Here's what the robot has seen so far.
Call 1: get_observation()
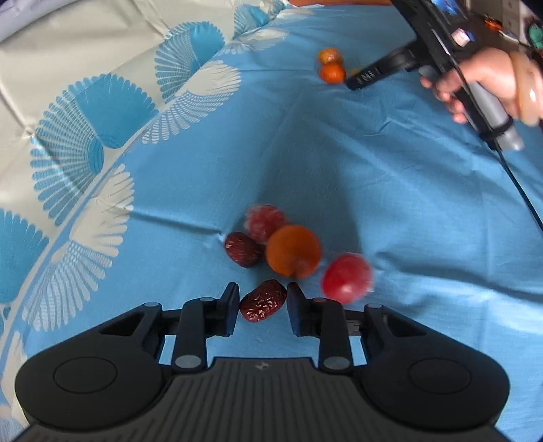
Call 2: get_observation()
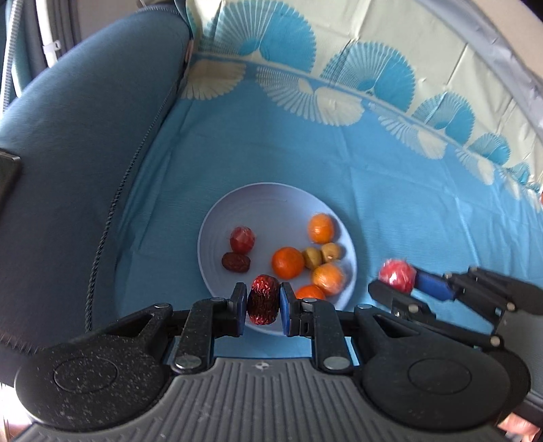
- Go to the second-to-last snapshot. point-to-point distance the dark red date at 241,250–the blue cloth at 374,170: 0.12 m
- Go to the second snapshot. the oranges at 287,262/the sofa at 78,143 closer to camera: The sofa
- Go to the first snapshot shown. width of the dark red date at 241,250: 0.02 m
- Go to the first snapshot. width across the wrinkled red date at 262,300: 0.02 m
